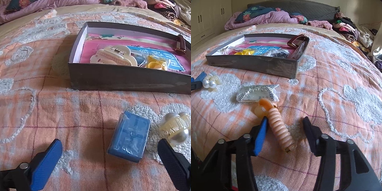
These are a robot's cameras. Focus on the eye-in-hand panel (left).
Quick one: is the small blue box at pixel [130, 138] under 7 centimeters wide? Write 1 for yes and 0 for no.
1
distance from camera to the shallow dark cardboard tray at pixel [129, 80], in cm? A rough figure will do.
15
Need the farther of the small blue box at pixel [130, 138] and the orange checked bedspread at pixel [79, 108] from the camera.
orange checked bedspread
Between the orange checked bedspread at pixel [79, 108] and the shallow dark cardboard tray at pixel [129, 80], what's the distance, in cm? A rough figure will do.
7
